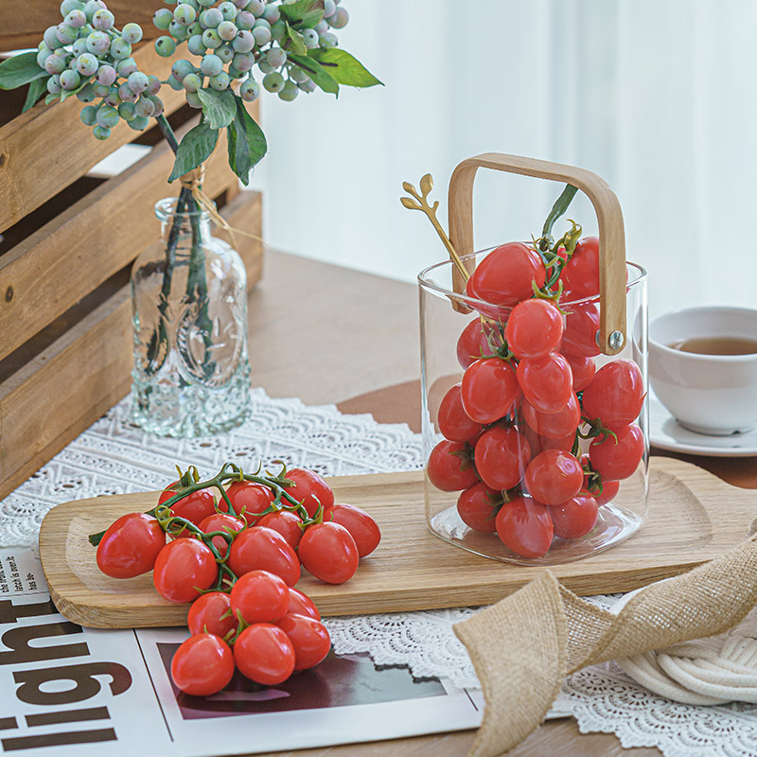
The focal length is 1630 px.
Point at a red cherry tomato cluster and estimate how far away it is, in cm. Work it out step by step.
Location: (537, 402)
Endpoints: (529, 555), (574, 226)
Size in the image = √((574 − 529)² + (555 − 226)²) = 332 px
True size ≈ 15.5 cm
Distance from the camera = focal length × true size / size in the image = 1630 × 15.5 / 332 = 76.1 cm
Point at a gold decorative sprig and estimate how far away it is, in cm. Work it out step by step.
Location: (431, 216)
Endpoints: (409, 182), (467, 279)
Size in the image = √((467 − 409)² + (279 − 182)²) = 113 px
True size ≈ 5.3 cm
Distance from the camera = focal length × true size / size in the image = 1630 × 5.3 / 113 = 76.5 cm
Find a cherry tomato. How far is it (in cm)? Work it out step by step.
Location: (507, 274)
Endpoints: (467, 292), (540, 259)
Size in the image = √((540 − 467)² + (292 − 259)²) = 80 px
True size ≈ 3.7 cm
Distance from the camera = focal length × true size / size in the image = 1630 × 3.7 / 80 = 75.4 cm
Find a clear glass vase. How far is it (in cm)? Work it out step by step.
Location: (188, 330)
Endpoints: (175, 198), (192, 434)
Size in the image = √((192 − 175)² + (434 − 198)²) = 237 px
True size ≈ 13.9 cm
Distance from the camera = focal length × true size / size in the image = 1630 × 13.9 / 237 = 95.6 cm
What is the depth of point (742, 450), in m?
0.891
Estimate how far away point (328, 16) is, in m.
0.849
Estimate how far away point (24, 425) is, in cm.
88.8
